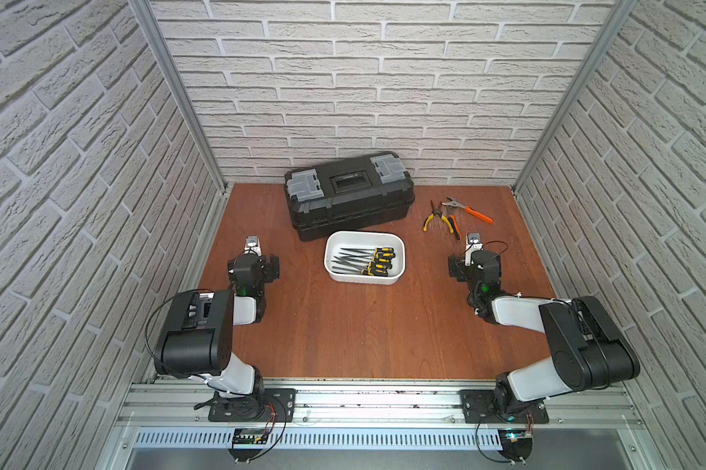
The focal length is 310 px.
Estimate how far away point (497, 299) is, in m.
0.677
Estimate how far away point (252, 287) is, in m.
0.742
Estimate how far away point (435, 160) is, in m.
1.193
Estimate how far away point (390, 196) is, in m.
0.994
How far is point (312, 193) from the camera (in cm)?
96.5
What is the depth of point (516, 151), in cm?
114.8
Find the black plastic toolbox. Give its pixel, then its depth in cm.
(372, 190), 98.0 cm
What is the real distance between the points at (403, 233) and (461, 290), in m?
0.261
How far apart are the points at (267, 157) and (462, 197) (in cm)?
76.1
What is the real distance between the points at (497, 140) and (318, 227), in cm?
70.6
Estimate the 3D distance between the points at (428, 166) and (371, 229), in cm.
34.9
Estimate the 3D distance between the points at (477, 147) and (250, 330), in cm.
96.8
